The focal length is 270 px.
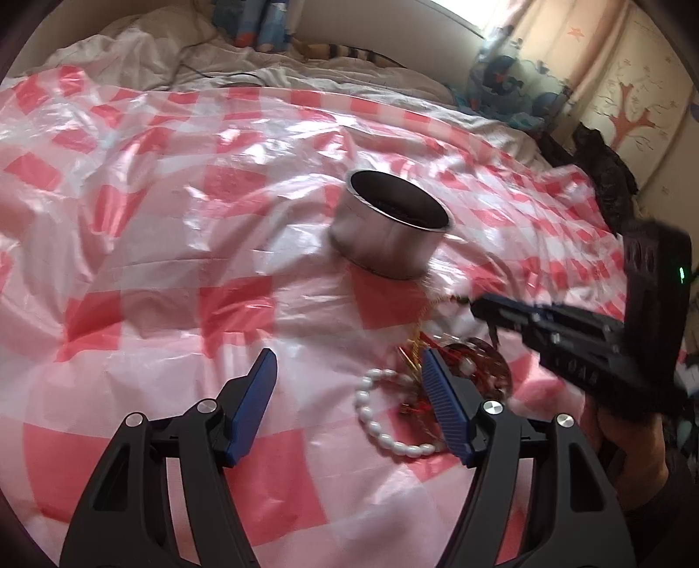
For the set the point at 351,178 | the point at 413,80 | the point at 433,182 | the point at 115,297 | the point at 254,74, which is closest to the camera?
the point at 115,297

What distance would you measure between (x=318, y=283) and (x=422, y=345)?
84 millimetres

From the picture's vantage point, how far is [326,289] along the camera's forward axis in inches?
7.28

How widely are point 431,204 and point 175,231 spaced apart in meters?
0.23

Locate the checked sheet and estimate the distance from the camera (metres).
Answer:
(153,271), 0.142 metres

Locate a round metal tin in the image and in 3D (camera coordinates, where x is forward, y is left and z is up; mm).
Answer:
(389, 227), at (185, -29, 40)

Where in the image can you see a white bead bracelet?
[385,424]

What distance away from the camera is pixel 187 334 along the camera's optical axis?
0.477 ft

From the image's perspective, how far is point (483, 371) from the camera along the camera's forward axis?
17.0 centimetres

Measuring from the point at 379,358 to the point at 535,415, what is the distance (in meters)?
0.14

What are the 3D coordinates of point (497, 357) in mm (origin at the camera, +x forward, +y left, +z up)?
(176, -114, -55)

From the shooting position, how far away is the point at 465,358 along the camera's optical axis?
166mm

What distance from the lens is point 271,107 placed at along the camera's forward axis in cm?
35.1

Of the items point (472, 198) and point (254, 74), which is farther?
point (254, 74)

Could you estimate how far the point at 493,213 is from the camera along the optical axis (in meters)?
0.35

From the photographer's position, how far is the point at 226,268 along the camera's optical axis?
0.17 metres

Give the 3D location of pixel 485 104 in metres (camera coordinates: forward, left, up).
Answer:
(0.980, -0.683, 0.891)

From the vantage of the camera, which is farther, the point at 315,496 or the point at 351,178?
the point at 351,178

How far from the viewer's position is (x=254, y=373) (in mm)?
99

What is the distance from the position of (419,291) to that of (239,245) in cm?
14.2
